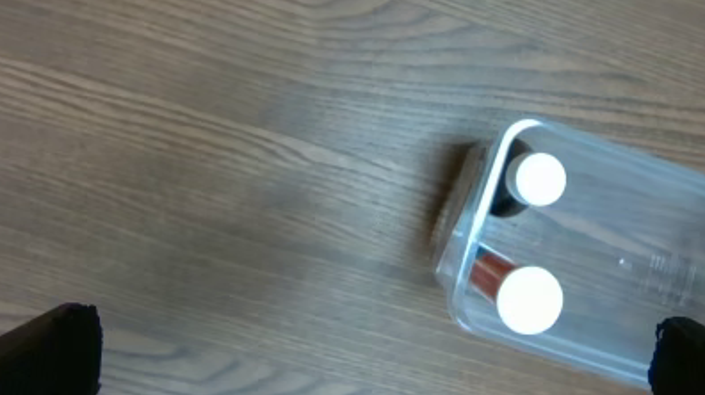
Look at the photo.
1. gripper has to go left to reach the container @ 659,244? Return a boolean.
false
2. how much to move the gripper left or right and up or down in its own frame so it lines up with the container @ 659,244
22.4 cm to the right and 20.6 cm down
